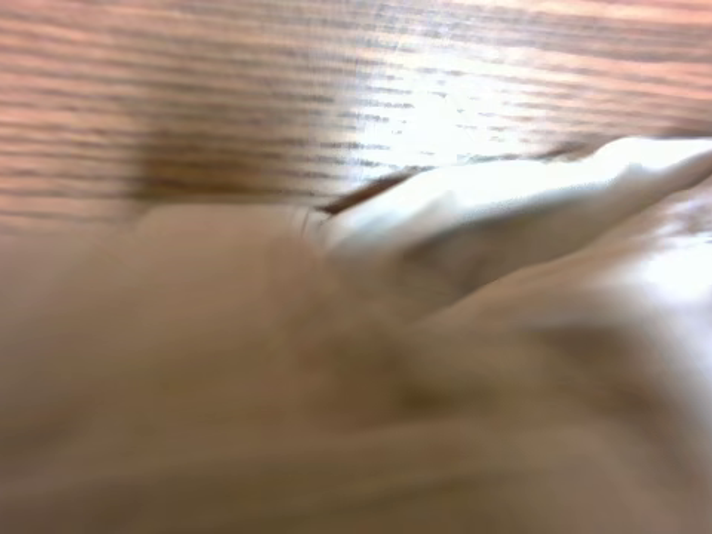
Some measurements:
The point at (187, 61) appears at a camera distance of 122 mm.
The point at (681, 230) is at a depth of 136 mm.
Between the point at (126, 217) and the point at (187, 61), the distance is 43 mm.
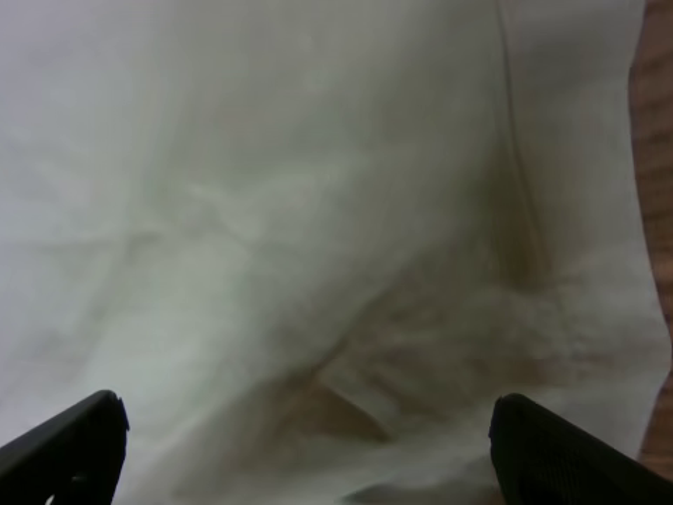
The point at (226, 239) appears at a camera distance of 154 mm.
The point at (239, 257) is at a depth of 155 mm.
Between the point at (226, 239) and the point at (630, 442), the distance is 142 mm.
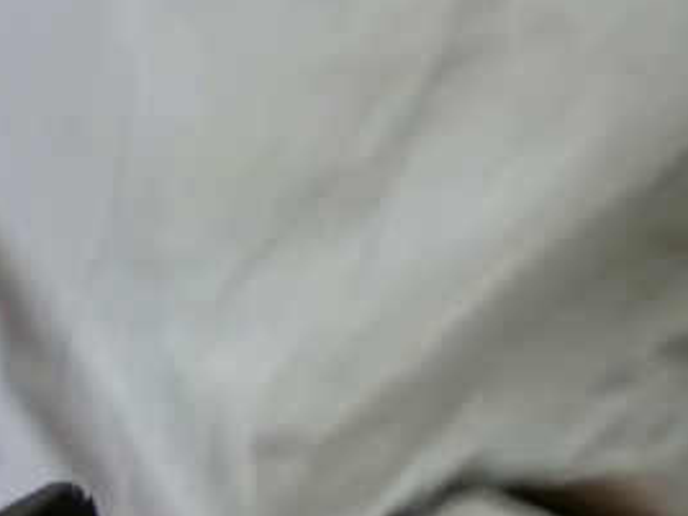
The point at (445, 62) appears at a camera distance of 253 mm.
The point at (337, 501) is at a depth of 327 mm.
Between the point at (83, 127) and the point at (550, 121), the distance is 183 mm.
